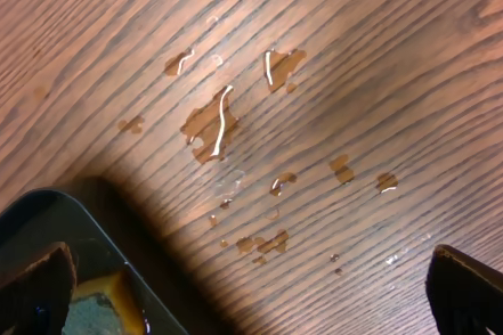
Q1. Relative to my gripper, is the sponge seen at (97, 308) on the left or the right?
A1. Left.

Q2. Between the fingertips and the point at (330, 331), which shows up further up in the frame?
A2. The fingertips.

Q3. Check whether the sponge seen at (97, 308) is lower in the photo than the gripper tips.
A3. Yes.

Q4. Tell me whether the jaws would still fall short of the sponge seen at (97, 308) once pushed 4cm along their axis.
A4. Yes.

